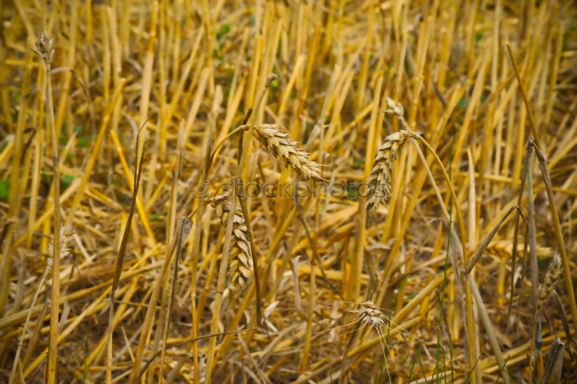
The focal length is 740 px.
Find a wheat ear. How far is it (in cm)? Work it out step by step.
Location: (387, 157)
Opposite edges: (370, 209), (401, 104)
Size in pixels = √((401 - 370)² + (209 - 104)²) = 109 px
Actual size ≈ 7.5 cm
Distance = focal length · actual size / size in pixels = 740 · 7.5 / 109 = 50.9 cm
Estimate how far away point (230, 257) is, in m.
0.505
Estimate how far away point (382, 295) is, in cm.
66.4
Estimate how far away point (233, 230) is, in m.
0.502
